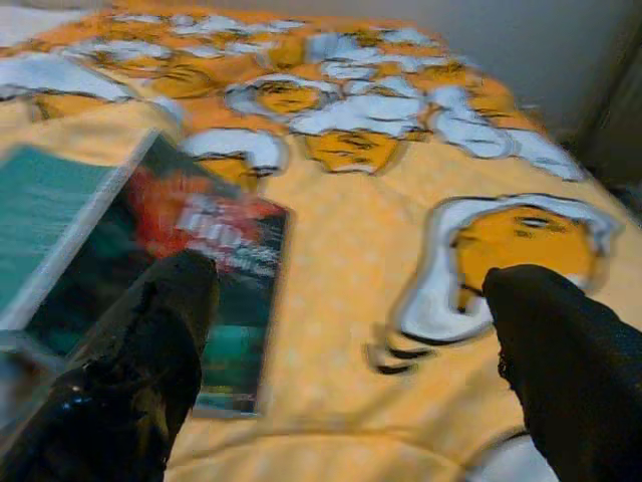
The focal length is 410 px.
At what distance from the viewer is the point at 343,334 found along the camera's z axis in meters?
0.28

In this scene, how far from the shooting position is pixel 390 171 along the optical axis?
17.79 inches

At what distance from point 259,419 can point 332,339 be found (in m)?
0.07

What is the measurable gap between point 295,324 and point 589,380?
9.18 inches

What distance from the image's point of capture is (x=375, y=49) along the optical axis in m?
0.92

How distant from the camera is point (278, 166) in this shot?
447 mm

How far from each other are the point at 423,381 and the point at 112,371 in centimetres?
23.5

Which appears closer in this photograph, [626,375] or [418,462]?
[626,375]

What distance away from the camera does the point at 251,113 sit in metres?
0.58

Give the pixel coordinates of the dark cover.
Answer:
(221,264)

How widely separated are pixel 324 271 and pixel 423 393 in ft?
0.39

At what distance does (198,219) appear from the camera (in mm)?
325

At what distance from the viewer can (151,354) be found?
6.6 centimetres

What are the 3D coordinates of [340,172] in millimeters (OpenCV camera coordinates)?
(21, -75, 445)

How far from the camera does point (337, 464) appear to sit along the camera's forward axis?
236mm

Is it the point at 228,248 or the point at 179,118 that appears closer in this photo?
the point at 228,248

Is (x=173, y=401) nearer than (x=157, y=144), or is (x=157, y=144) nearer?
(x=173, y=401)

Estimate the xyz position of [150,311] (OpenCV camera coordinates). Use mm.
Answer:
(-29, 12, 70)
